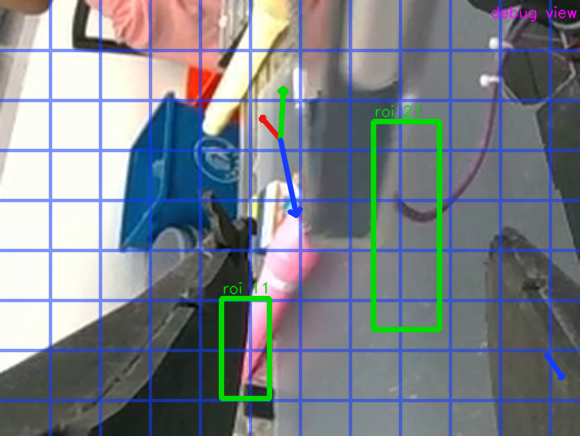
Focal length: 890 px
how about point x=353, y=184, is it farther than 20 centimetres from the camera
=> Nope
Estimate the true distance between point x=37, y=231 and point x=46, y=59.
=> 60 centimetres
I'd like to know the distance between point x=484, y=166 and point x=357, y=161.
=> 53 centimetres
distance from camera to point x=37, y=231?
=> 253 centimetres
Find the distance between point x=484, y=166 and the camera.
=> 61 centimetres
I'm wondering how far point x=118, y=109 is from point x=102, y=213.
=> 38 centimetres
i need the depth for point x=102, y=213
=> 265 centimetres
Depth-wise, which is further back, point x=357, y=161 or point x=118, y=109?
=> Point x=118, y=109
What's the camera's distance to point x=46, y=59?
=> 280 centimetres
